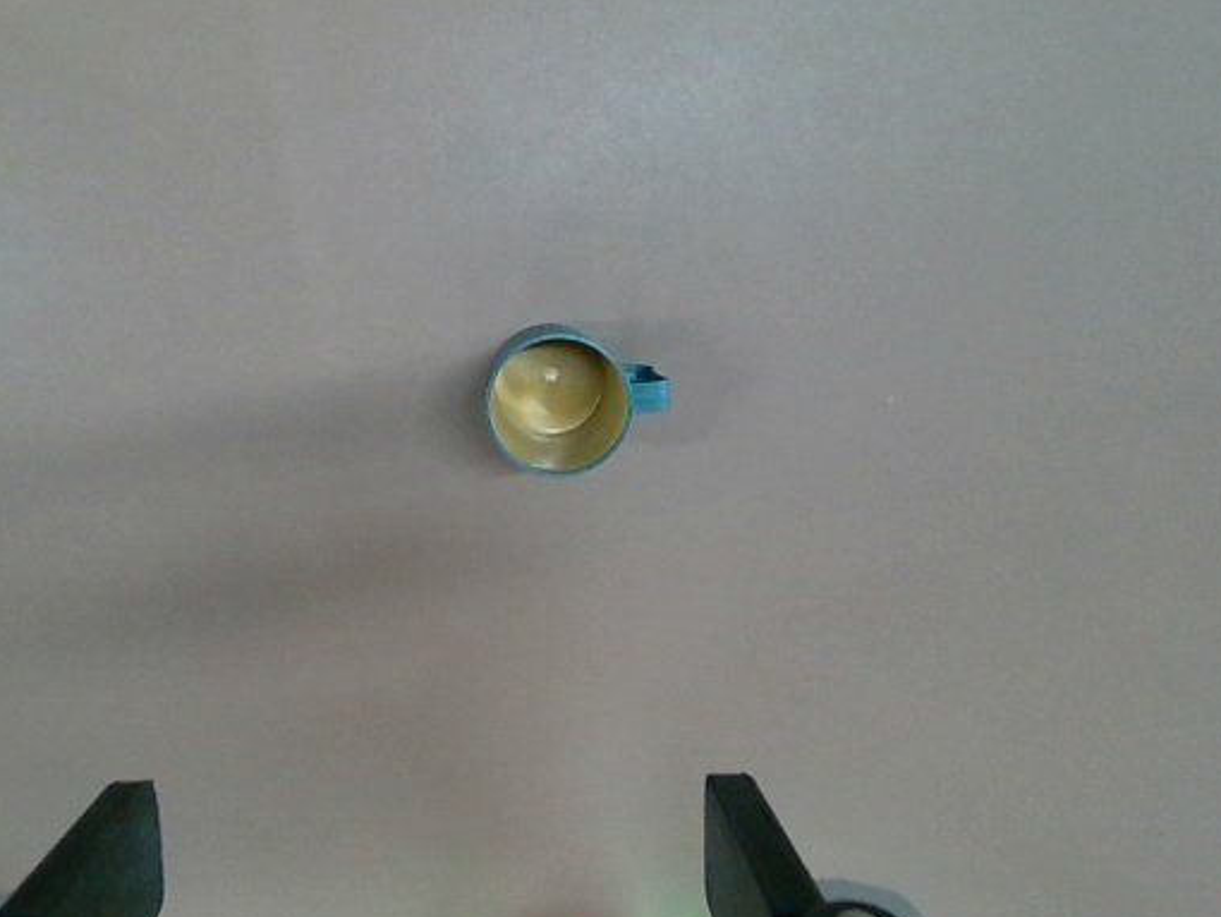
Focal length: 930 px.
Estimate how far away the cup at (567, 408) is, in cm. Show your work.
Real span ≈ 9.3 cm
Edges: (536, 473), (600, 344)
Apparent span = √((600 - 536)² + (473 - 344)²) = 144 px
Distance from the camera = focal length × real span / apparent span = 930 × 9.3 / 144 = 60.1 cm
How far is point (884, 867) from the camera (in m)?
0.696
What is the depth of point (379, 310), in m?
0.606
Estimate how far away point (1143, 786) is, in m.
0.677
